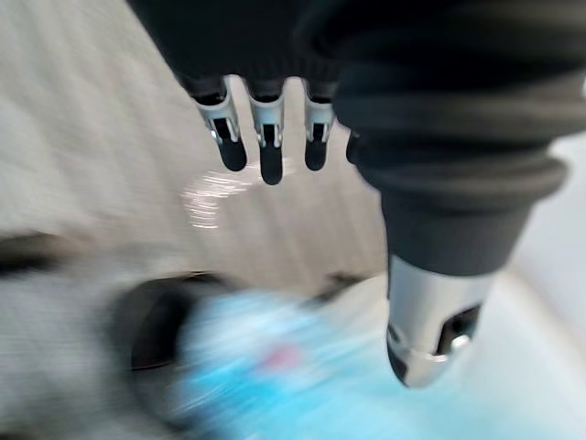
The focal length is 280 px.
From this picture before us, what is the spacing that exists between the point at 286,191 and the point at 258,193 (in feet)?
0.339

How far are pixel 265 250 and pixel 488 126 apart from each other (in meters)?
0.750

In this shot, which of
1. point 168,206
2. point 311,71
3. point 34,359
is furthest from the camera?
point 168,206

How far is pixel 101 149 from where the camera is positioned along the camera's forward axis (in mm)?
531

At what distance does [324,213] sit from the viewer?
0.968 m

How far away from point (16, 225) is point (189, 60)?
56.4 cm

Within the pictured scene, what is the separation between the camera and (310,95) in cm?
12.1

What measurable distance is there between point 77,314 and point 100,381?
0.423 feet

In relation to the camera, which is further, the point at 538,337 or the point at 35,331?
the point at 538,337

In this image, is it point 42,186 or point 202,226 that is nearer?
point 42,186

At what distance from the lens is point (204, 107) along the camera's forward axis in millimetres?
123

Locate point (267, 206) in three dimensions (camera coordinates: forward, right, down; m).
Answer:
(0.798, -0.095, -0.059)

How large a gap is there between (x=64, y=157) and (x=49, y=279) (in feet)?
0.700

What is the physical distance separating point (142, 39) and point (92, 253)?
464 mm

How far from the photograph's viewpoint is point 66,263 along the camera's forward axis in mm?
476

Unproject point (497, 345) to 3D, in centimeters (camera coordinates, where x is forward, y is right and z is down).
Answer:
(67.3, 48.1, 28.8)

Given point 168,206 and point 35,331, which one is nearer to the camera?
point 35,331

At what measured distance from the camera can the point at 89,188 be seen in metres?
0.512

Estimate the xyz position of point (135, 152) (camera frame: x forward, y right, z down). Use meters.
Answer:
(0.571, -0.341, -0.153)

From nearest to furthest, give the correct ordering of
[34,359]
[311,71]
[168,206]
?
[311,71]
[34,359]
[168,206]

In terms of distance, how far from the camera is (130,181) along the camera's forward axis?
0.561 m

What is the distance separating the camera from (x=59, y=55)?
0.499 metres

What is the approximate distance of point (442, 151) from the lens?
4.9 centimetres
